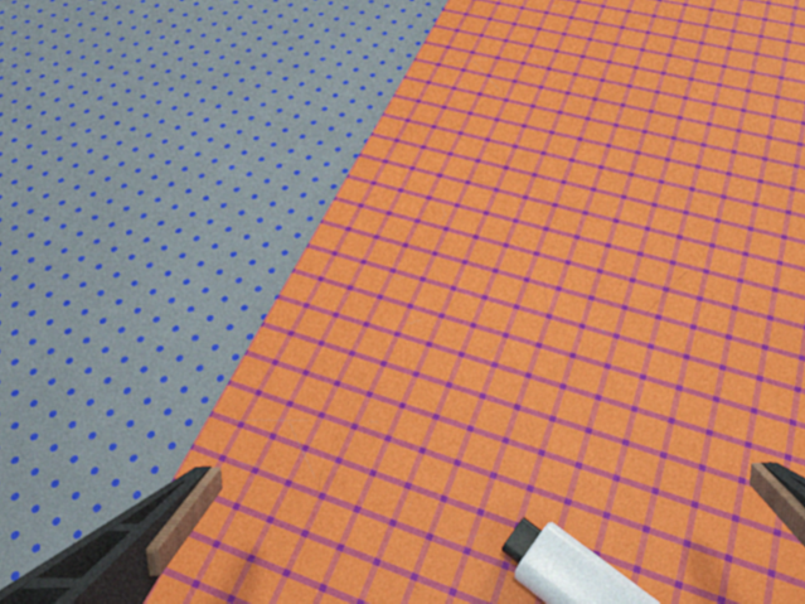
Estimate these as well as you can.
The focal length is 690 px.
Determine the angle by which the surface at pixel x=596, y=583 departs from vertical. 90°.
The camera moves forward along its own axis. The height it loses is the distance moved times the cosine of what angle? 31°.
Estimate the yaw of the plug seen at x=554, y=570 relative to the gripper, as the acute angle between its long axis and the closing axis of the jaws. 38°.
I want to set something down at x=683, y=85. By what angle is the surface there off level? 0°.
